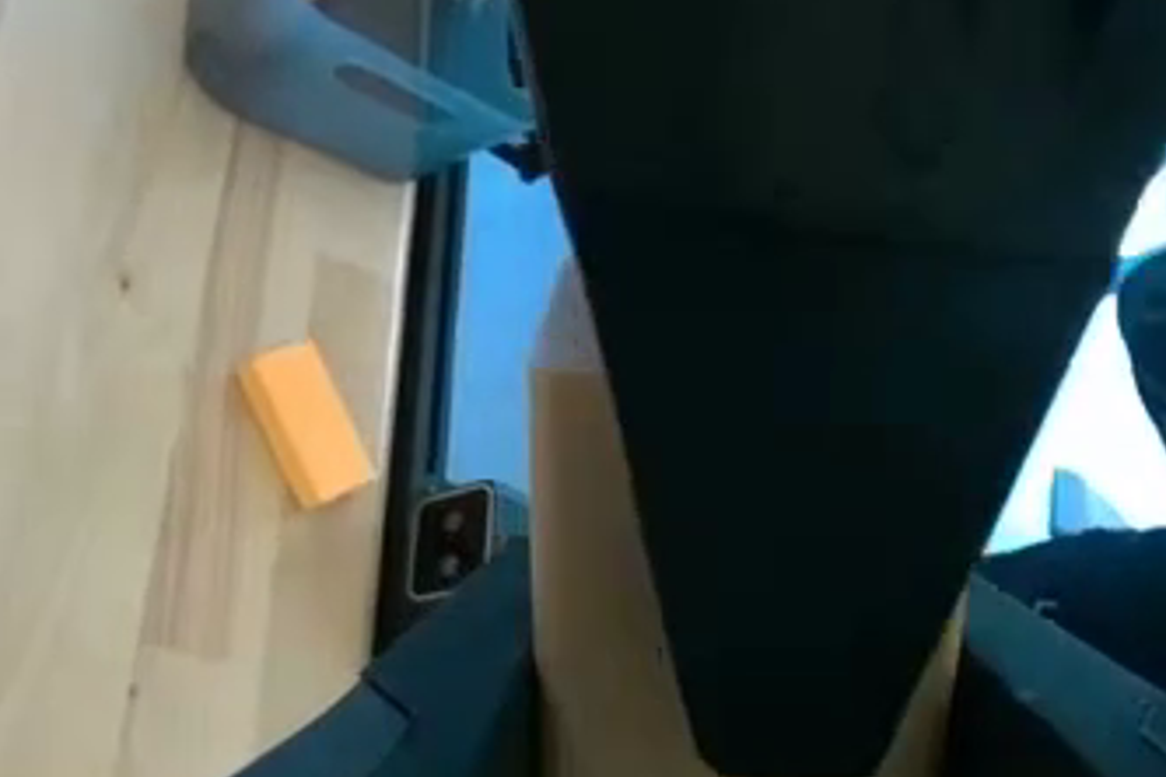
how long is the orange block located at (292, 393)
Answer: Around 0.064 m, longest side.
